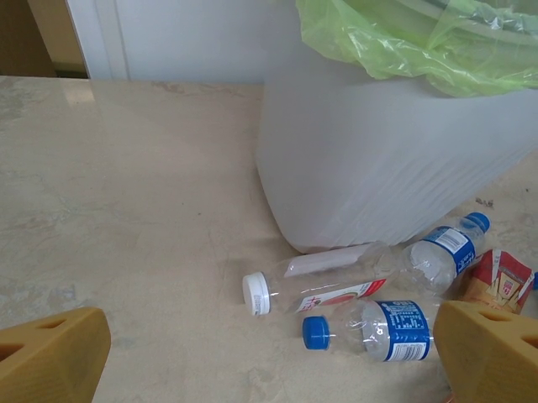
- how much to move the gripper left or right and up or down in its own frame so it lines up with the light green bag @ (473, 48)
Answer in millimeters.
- Aligning the claw with the light green bag @ (473, 48) in the end effector's frame takes 90 mm to the right and 69 mm up.
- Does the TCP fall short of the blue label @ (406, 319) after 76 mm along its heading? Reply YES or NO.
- YES.
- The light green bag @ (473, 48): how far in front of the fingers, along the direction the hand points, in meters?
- About 0.088 m along the axis.
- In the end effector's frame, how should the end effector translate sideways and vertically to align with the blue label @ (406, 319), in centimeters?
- To center the blue label @ (406, 319) on the tool axis, the gripper moves 13.2 cm to the right and 16.6 cm down.
